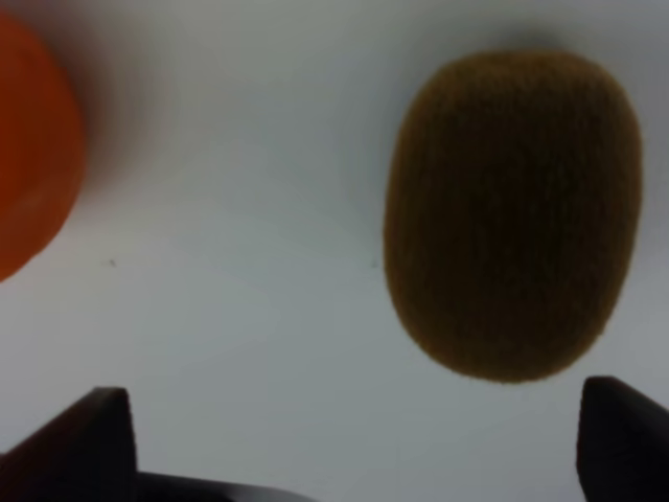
<question>How far into the scene is the kiwi at (x=513, y=208), counting from the camera, in cm?</question>
<answer>13.2</answer>
<question>Compute the depth of the orange at (x=26, y=157) in camera coordinates. Report lengths in cm.</question>
<answer>13.7</answer>
<question>Distance of point (x=398, y=27) from camera < 40 centimeters?</question>
<answer>yes</answer>
<question>How far does the camera sit from point (x=41, y=161), in cm?</question>
<answer>14.1</answer>
